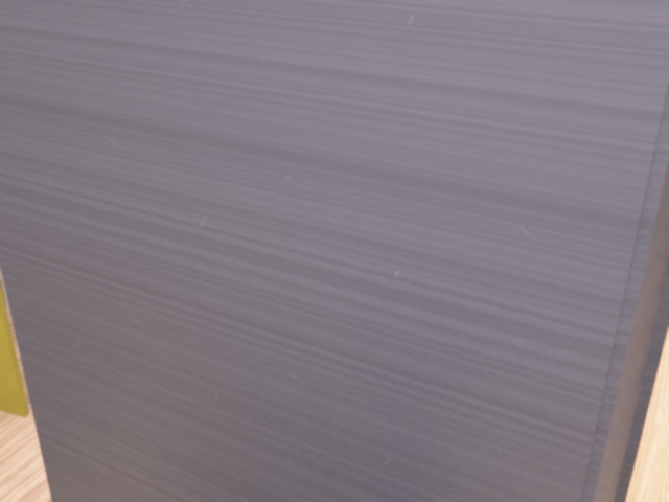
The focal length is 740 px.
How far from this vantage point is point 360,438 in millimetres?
379

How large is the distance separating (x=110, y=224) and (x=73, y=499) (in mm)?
256

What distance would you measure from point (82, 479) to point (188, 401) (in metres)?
0.157

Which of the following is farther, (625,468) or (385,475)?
(625,468)

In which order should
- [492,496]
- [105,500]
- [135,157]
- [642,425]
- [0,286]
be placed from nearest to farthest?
[492,496]
[135,157]
[105,500]
[642,425]
[0,286]

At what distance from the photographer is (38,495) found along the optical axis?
5.383 ft

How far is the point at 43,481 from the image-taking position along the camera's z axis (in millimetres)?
1678

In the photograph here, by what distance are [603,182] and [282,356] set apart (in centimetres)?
18.8

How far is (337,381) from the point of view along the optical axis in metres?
0.371

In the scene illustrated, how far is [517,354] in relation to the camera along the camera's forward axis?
31.3cm

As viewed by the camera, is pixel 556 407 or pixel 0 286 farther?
pixel 0 286

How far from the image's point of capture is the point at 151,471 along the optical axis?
1.596 feet

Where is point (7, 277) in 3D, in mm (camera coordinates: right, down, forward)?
(-213, 17, 480)

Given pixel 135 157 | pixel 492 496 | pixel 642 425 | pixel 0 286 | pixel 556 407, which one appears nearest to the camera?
pixel 556 407

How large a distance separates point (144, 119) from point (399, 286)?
15.2cm

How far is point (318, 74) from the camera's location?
30.8cm

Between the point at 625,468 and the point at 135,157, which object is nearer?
the point at 135,157

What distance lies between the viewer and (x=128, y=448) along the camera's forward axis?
0.489 m

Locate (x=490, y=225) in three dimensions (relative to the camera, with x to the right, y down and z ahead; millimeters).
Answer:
(63, -10, 296)

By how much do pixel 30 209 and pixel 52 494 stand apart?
9.76 inches

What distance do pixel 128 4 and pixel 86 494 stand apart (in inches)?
14.30

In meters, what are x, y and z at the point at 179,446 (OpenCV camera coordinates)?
(-0.097, 0.122, 0.460)

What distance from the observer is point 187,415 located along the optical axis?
443 mm
